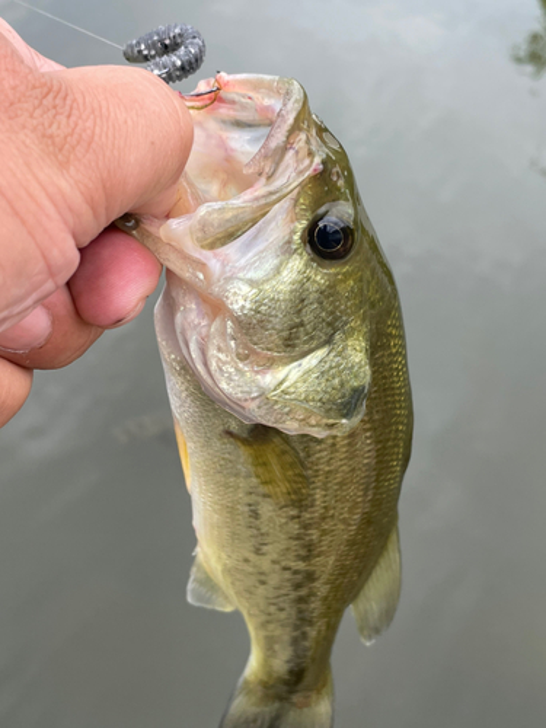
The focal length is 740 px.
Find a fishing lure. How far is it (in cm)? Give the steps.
Pixel: (169, 51)
Opposite edges: (124, 51), (204, 51)
Span in pixels = 204 - 124 = 80 px
Actual span ≈ 2.2 cm
Distance from the camera = focal length · actual span / span in pixels = 740 · 2.2 / 80 = 20.4 cm
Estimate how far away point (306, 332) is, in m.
0.20
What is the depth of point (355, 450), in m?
0.23
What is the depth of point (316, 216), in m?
0.19
